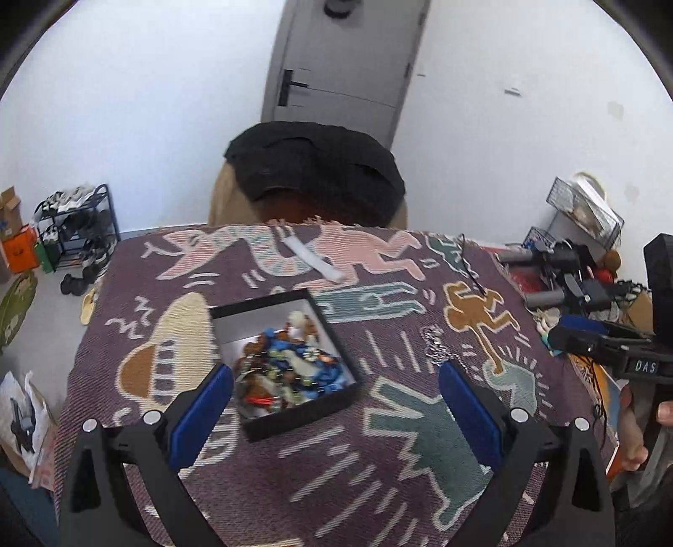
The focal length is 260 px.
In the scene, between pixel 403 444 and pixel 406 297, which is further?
pixel 406 297

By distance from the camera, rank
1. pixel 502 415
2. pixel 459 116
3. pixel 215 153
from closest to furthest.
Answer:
pixel 502 415 → pixel 459 116 → pixel 215 153

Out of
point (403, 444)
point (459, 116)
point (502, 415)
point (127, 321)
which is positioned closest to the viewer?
point (502, 415)

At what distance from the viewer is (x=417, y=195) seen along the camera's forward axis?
56.40 inches

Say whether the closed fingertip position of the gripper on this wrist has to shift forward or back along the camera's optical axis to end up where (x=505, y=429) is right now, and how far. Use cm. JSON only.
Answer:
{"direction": "back", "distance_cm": 7.0}

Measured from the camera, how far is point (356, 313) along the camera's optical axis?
1.113ft

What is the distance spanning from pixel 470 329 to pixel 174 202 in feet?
5.796

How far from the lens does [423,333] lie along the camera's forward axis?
0.337 meters

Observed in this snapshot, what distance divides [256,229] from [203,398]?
362 millimetres

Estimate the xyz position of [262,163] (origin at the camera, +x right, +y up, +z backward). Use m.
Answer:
(-0.162, 0.271, -0.497)

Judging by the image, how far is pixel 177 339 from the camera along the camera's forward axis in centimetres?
24.9

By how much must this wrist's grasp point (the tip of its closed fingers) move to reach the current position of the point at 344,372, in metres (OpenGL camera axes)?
(0.007, -0.038, -0.086)

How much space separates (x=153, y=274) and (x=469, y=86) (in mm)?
1481

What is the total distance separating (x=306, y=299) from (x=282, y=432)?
136 mm

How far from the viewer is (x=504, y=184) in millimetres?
861

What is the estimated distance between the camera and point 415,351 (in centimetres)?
31.0

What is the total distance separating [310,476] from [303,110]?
1.661 metres

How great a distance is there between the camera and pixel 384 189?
63.1 cm

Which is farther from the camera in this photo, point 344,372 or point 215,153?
point 215,153

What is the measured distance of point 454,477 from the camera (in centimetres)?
19.0

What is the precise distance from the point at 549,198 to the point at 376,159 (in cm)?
57.1

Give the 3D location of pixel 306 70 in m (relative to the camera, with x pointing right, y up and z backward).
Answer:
(-0.173, 1.260, -1.090)

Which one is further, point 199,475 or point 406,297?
point 406,297

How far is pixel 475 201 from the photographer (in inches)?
40.93

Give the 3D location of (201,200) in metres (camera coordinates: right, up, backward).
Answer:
(-0.897, 0.584, -1.477)

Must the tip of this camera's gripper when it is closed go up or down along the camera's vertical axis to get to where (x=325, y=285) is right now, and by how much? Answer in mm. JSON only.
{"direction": "up", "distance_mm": 39}

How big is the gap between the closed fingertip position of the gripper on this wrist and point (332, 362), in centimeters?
9.5
